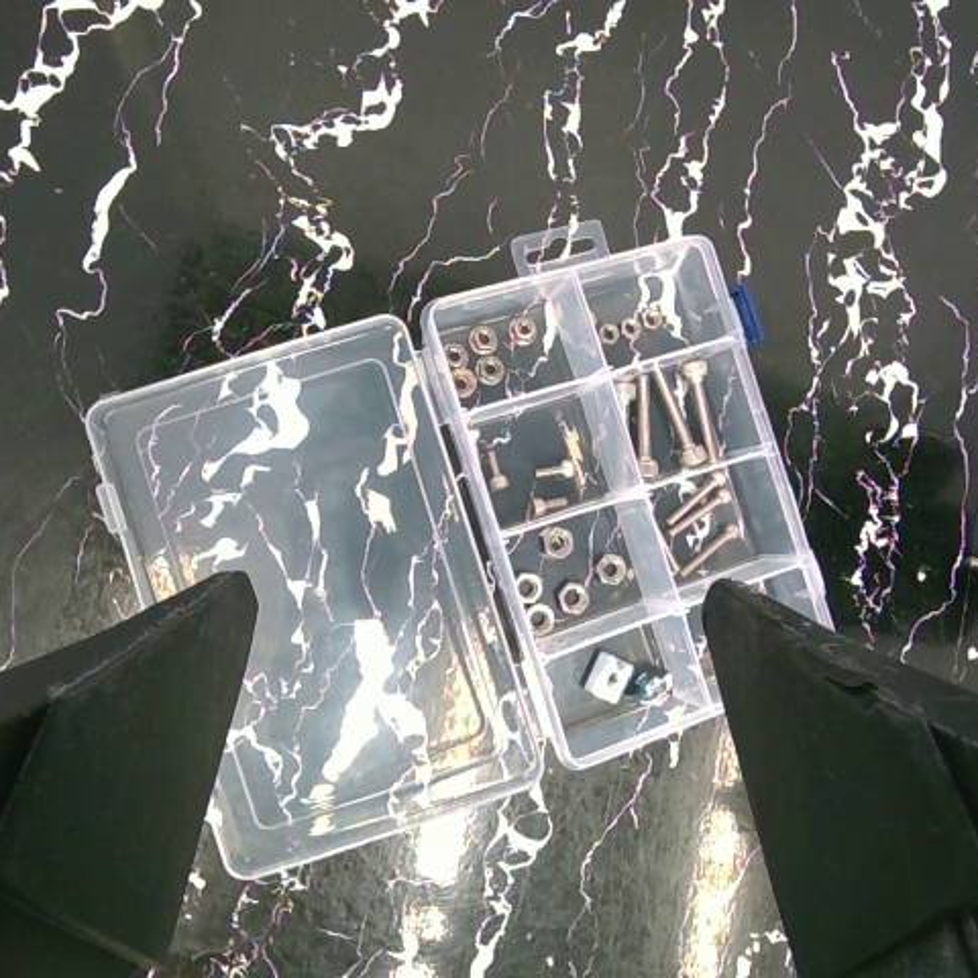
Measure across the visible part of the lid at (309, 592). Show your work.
Physical span ≈ 21.2 cm
Opposite edges: (235, 359), (387, 834)
Span in the image = √((387 − 235)² + (834 − 359)²) = 499 px
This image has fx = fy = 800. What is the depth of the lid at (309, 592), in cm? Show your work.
Distance = focal length × physical span / span in the image = 800 × 21.2 / 499 = 34.0 cm
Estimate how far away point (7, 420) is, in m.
0.320
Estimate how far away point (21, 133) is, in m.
0.329
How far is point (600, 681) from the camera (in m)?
0.357
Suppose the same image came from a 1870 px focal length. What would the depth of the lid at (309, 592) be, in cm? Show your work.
Distance = focal length × physical span / span in the image = 1870 × 21.2 / 499 = 79.4 cm
